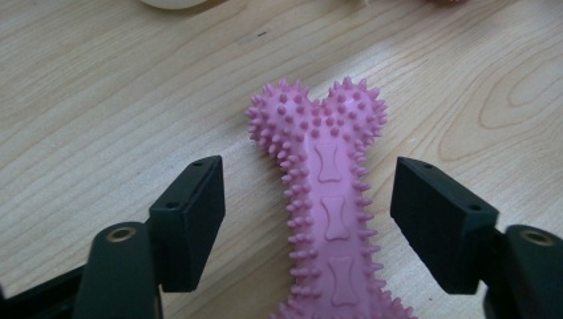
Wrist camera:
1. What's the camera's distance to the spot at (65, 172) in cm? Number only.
13
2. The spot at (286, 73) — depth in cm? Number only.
15
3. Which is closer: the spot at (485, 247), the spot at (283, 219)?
spot at (485, 247)
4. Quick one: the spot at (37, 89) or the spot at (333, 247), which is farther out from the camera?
spot at (37, 89)
